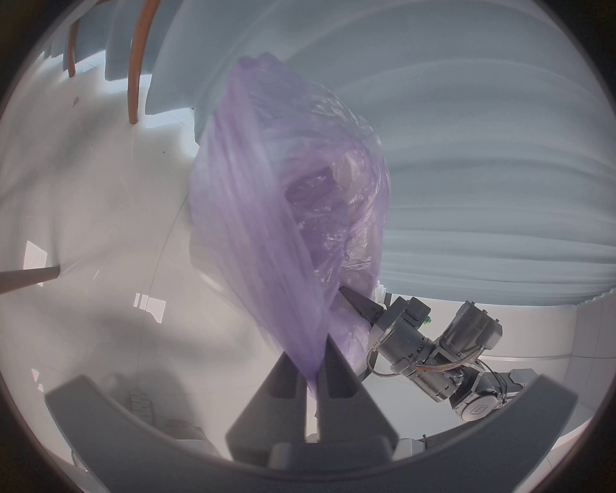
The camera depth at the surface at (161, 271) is 13.9 inches.
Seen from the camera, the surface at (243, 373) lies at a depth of 22.2 inches.
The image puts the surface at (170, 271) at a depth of 14.7 inches.
